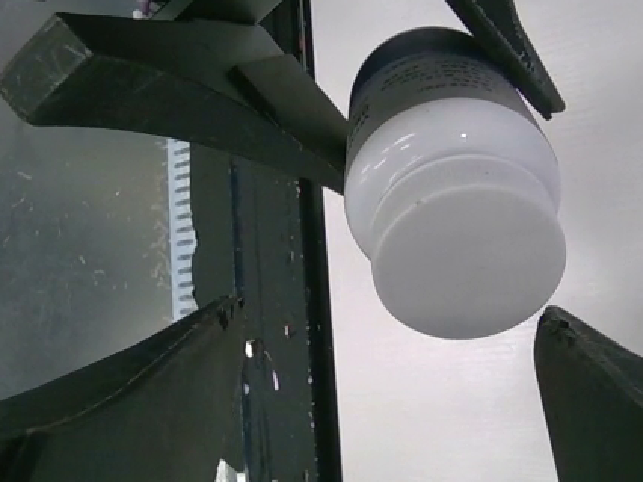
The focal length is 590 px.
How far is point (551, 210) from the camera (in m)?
0.111
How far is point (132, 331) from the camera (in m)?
0.489
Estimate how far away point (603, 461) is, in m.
0.101
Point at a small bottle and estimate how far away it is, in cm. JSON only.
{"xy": [450, 162], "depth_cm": 11.3}
